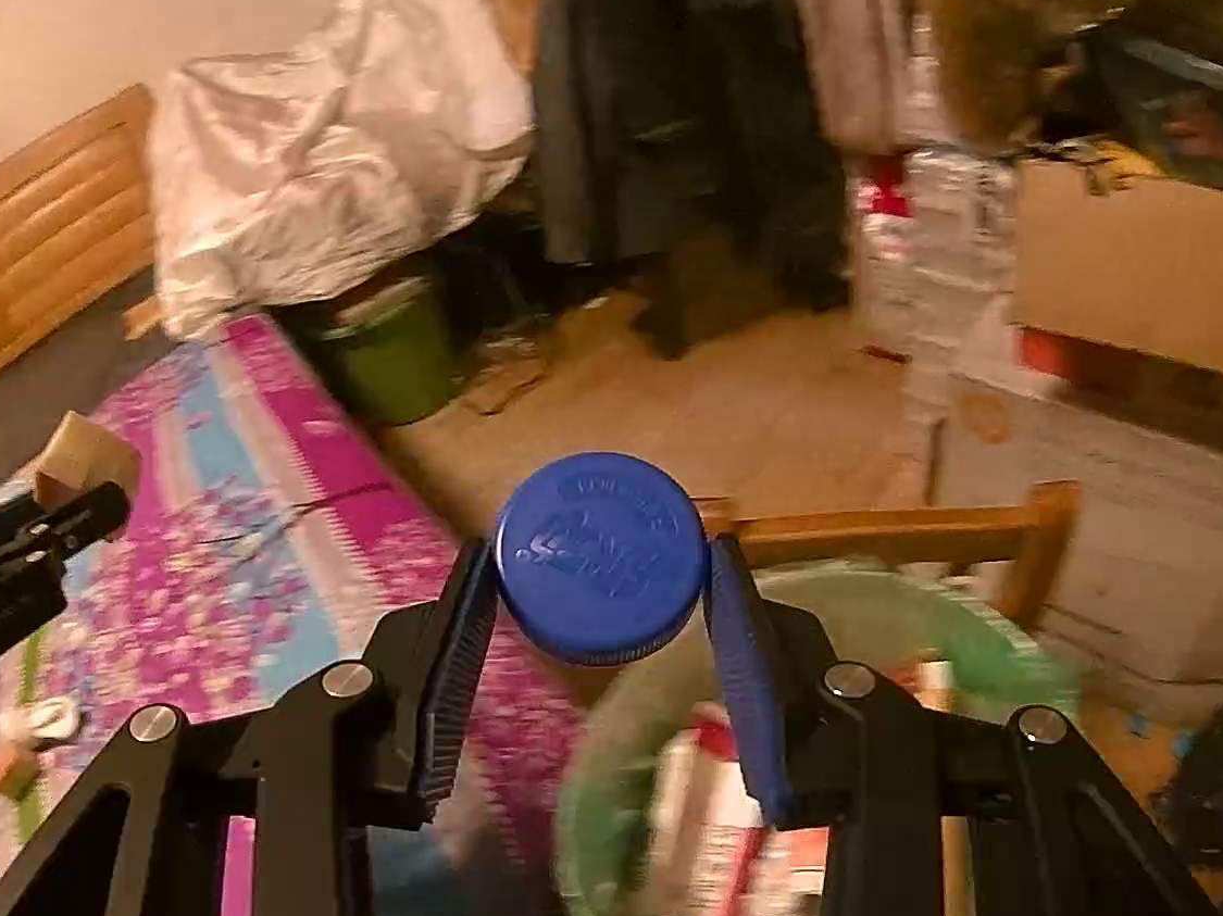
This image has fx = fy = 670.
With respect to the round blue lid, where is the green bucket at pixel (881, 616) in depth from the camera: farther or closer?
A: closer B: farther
B
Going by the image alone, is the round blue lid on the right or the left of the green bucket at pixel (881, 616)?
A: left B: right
A
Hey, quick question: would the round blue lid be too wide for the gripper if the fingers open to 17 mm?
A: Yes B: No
A
